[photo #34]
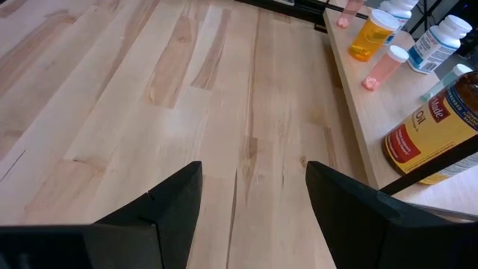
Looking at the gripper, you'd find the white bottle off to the right in this shot.
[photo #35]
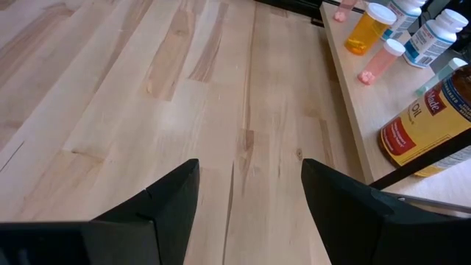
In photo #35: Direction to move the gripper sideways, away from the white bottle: left.
